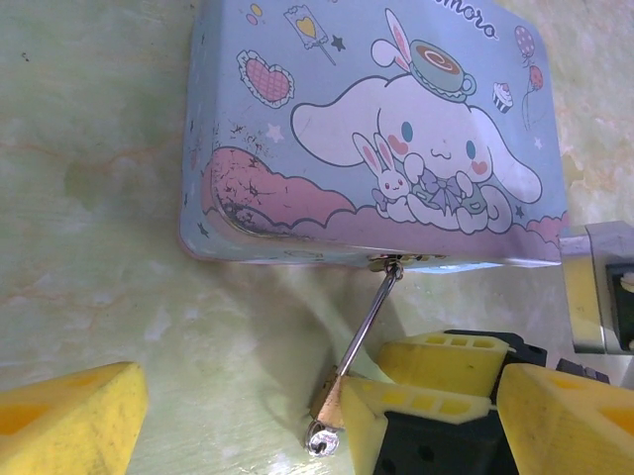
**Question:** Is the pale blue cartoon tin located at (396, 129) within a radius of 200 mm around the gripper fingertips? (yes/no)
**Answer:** Yes

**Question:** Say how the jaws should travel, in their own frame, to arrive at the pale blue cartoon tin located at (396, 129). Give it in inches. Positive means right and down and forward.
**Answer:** [1.1, -1.5, 3.0]

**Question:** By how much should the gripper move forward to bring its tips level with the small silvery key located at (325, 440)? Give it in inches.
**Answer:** 1.8

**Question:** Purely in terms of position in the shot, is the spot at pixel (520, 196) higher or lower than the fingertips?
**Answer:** Higher

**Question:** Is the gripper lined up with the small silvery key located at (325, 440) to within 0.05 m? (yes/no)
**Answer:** No

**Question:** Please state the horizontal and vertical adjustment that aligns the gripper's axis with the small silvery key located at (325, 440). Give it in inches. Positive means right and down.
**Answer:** [0.1, 4.1]

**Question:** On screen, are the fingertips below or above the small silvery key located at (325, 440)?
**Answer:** Above

